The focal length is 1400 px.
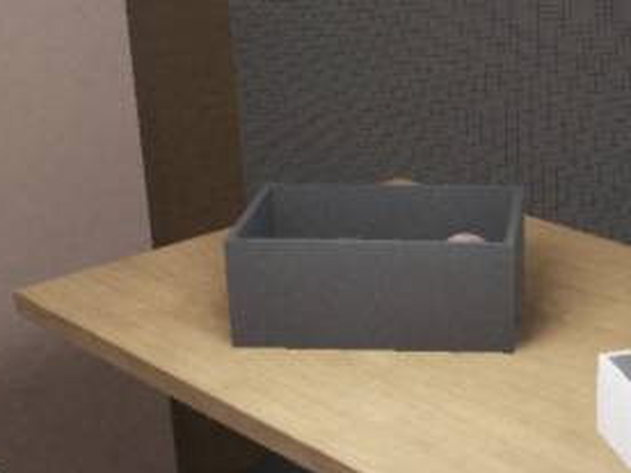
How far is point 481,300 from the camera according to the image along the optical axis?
143.2 centimetres

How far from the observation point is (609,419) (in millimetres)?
1240

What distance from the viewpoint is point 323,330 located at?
1.476 m

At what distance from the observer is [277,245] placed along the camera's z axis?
145.4 centimetres

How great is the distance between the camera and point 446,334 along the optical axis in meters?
1.452

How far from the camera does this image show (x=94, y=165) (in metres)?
2.062

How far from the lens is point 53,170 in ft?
6.636
